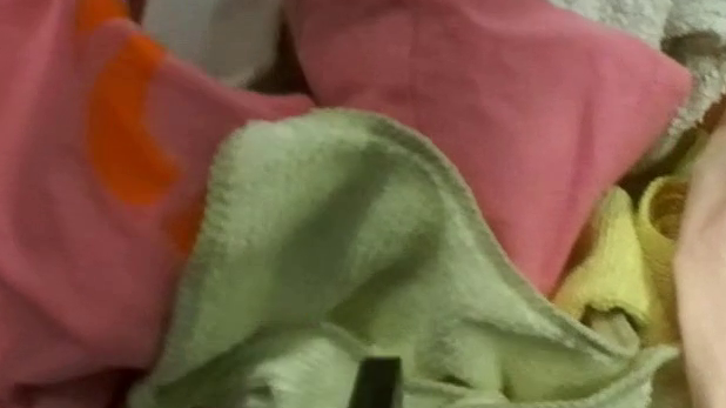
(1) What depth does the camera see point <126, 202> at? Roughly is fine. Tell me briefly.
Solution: Measured from the camera, point <126, 202> is 0.21 metres away.
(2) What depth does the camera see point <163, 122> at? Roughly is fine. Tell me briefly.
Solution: Measured from the camera, point <163, 122> is 0.20 metres away.
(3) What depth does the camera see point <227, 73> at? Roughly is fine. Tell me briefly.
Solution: Measured from the camera, point <227, 73> is 0.22 metres away.
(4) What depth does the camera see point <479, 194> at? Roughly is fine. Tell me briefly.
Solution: Measured from the camera, point <479, 194> is 0.21 metres away.
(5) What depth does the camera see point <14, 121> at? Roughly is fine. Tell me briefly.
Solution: Measured from the camera, point <14, 121> is 0.24 metres away.
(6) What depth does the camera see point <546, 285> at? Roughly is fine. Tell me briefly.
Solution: Measured from the camera, point <546, 285> is 0.23 metres away.
